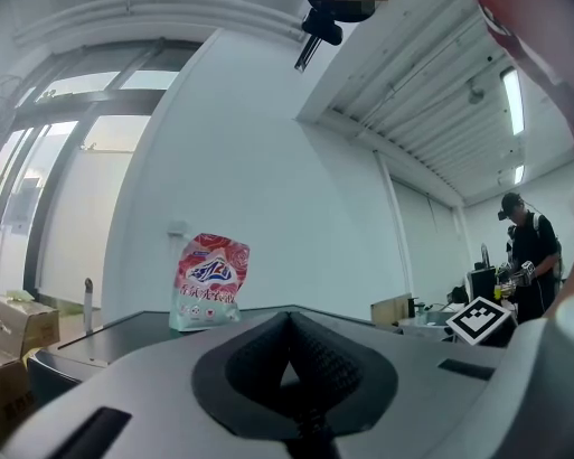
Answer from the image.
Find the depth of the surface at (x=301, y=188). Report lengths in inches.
50.5 inches.
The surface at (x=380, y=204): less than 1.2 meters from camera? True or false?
False.
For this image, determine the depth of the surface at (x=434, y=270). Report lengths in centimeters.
226.4 centimeters.
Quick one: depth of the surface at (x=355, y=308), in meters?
1.184 meters.
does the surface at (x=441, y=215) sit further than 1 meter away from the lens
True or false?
True.
